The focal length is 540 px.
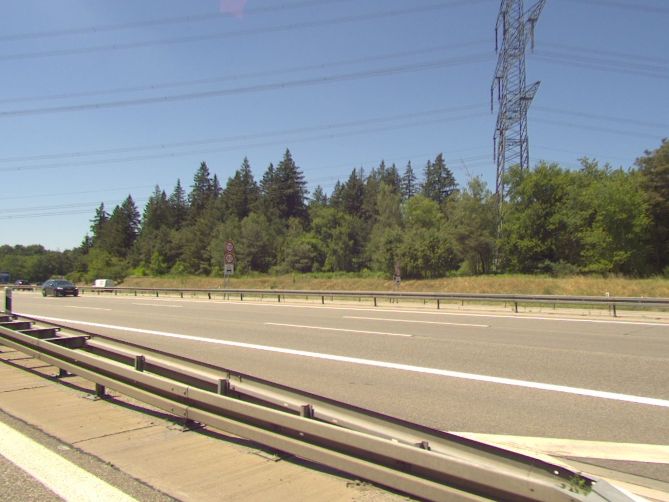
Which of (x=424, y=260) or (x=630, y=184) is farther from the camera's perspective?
(x=424, y=260)

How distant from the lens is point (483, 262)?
7153cm

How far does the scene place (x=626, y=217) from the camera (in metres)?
53.5

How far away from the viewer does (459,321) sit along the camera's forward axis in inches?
701

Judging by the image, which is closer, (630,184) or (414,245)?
(630,184)

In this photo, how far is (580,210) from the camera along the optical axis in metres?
63.9

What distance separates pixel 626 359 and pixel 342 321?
34.5ft

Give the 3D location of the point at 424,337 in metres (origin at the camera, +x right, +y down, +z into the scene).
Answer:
(2.25, 2.09, 13.18)

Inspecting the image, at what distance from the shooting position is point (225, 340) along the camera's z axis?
1312cm

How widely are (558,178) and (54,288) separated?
188ft

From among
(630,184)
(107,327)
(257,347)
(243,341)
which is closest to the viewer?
(257,347)

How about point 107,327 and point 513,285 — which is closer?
point 107,327

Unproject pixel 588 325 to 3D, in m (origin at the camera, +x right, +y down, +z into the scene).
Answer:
(7.70, 2.20, 16.01)

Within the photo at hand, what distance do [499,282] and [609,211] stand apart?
1306 centimetres

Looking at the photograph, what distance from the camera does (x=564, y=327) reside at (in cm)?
1559

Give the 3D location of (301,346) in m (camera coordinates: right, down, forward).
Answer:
(-0.72, 2.05, 11.88)

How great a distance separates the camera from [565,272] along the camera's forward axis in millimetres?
61522

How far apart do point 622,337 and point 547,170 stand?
203 feet

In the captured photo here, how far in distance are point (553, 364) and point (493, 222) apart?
66.1 m

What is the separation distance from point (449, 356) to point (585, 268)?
60.7 meters

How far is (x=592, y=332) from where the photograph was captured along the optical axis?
14162mm

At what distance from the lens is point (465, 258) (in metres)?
68.4

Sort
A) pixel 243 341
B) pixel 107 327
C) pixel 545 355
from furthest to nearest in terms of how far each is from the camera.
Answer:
pixel 107 327 → pixel 243 341 → pixel 545 355
